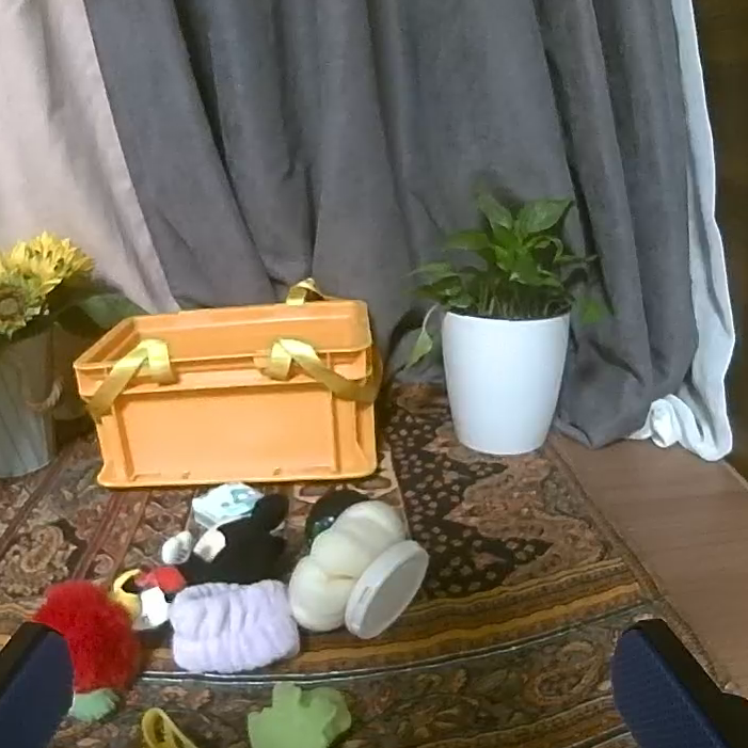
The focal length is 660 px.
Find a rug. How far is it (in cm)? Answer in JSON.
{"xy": [493, 554], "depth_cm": 53.8}
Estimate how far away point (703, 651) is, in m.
0.400
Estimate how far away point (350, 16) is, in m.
0.602
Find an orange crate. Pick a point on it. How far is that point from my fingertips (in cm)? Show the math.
Where the fingertips would meet: pixel (347, 614), depth ~ 12.9 cm
Orange crate: pixel (232, 410), depth ~ 63.0 cm
Forward = object depth - fingertip depth = 63.0 - 12.9 = 50.1 cm
Right of the fingertips ~ -10.7 cm
Down from the fingertips ~ -5.8 cm
Total distance = sqrt(forward**2 + right**2 + down**2) = sqrt(50.1**2 + (-10.7)**2 + (-5.8)**2) = 51.6 cm
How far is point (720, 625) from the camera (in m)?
0.426
